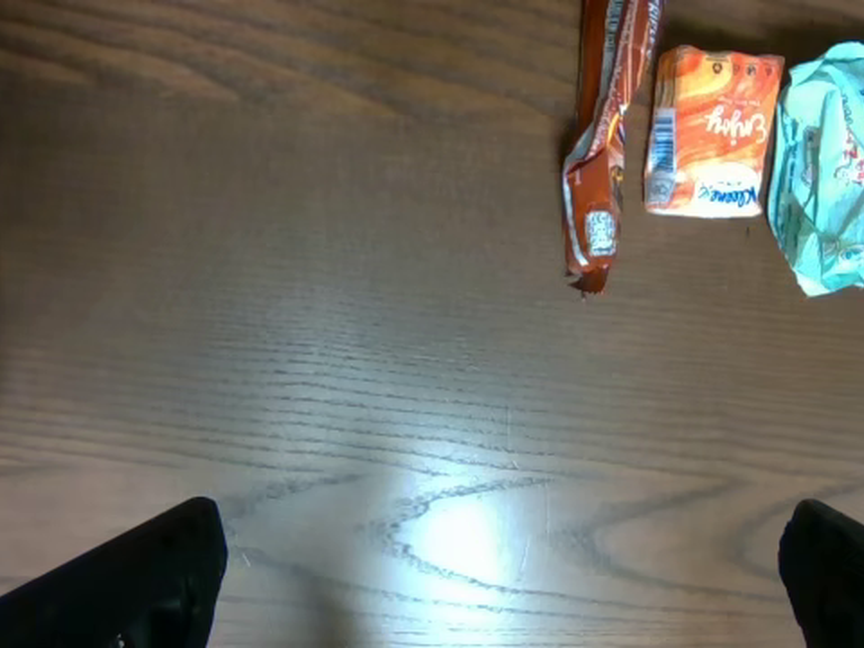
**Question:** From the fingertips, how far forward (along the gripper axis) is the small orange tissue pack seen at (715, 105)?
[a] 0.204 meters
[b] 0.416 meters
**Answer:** a

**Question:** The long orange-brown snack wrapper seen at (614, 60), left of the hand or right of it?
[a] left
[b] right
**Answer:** b

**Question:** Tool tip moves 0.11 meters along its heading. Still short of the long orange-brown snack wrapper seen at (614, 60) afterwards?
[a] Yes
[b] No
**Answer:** a

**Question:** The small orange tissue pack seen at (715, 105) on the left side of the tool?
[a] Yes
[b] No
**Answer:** b

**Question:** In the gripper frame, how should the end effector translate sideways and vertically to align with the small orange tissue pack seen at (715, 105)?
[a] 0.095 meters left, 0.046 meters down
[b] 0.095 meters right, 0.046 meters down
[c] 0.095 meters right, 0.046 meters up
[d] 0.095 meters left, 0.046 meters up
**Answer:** c

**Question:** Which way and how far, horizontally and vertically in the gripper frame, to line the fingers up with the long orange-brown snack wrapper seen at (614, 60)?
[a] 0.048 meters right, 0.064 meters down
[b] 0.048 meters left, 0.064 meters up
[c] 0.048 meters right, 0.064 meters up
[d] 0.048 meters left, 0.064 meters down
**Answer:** c

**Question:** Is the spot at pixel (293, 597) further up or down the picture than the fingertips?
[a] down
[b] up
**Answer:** a

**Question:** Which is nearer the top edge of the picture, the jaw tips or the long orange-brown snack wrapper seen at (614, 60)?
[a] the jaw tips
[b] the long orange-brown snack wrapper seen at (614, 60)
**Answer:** b

